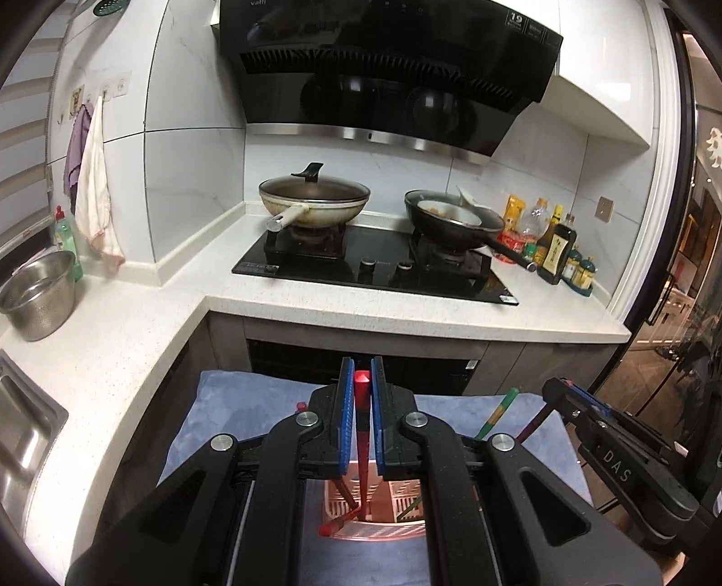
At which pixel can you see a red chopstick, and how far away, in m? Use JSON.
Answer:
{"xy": [362, 420], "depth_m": 0.113}

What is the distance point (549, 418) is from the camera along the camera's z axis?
42.8 cm

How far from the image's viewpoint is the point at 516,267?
936mm

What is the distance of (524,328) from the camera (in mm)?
601

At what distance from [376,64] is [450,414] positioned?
34.38 inches

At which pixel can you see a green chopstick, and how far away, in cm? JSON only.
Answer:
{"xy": [500, 413], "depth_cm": 21.6}

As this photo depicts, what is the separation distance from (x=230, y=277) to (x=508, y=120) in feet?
3.13

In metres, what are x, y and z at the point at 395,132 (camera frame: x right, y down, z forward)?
(0.117, -0.541, 0.821)

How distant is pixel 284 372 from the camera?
68.6cm

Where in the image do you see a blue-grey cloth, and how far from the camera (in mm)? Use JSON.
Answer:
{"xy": [253, 406], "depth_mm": 402}

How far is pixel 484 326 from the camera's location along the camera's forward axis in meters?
0.59

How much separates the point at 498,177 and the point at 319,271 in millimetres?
825

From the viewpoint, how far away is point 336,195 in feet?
2.29

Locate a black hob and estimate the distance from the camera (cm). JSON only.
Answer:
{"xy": [375, 270], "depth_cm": 73.4}

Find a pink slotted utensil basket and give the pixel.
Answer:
(402, 499)

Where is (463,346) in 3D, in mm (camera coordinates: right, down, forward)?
(248, 129, 635)

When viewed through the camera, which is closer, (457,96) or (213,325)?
(213,325)

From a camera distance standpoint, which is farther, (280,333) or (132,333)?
(280,333)

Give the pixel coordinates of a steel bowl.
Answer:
[37,293]

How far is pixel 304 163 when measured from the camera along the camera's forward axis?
94.8 centimetres

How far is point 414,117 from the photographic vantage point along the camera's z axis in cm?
75.9

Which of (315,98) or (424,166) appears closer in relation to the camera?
(315,98)

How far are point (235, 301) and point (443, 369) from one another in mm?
527
